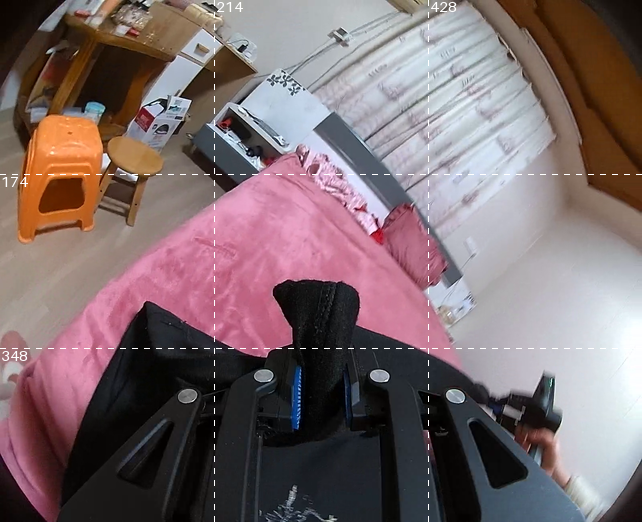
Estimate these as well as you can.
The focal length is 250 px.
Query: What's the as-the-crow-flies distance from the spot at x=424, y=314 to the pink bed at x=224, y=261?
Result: Just about 1.32 meters.
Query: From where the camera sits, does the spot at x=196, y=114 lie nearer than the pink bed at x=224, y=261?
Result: No.
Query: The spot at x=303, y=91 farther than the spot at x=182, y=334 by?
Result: 1.24 meters more distance.
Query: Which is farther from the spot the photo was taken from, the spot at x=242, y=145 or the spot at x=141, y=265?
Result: The spot at x=242, y=145, I'd say.
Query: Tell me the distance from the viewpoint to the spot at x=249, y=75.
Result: Estimated at 1.40 meters.
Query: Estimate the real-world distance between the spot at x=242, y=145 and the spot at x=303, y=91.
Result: Roughly 0.60 meters.
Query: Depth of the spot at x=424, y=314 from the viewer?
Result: About 1.37 meters.
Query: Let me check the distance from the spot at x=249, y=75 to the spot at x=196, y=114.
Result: Around 0.52 meters.
